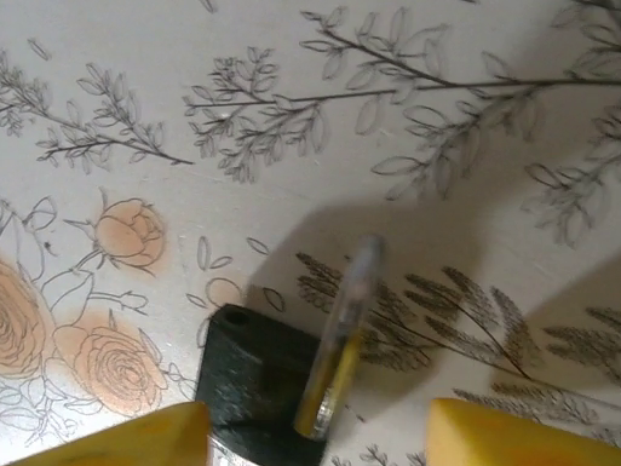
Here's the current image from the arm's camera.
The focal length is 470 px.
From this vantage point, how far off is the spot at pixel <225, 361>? roughly 9.6 centimetres
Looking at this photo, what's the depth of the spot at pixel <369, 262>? roughly 9.3 centimetres
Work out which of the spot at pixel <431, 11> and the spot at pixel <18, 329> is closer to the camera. the spot at pixel <431, 11>
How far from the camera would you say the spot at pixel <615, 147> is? roughly 7.5 centimetres
